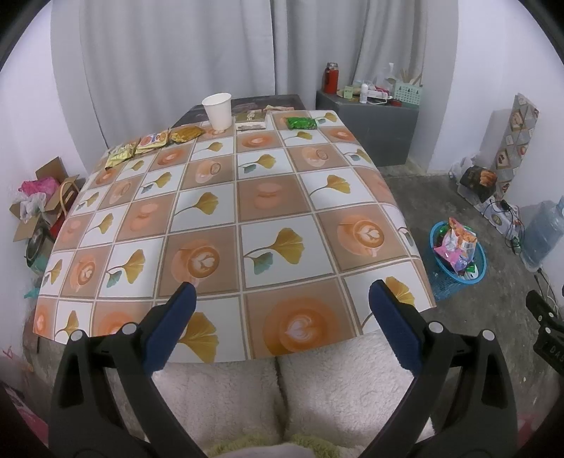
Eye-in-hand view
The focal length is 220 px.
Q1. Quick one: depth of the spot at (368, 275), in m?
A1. I'd say 0.22 m.

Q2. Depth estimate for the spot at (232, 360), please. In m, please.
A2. 0.16 m or so.

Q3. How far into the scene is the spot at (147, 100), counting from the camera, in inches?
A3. Maybe 37 in.

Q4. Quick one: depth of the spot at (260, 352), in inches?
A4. It's about 7 in away.

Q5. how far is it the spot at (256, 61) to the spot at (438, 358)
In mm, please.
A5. About 1247 mm, straight-line.

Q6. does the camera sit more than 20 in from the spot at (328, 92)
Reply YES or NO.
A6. YES

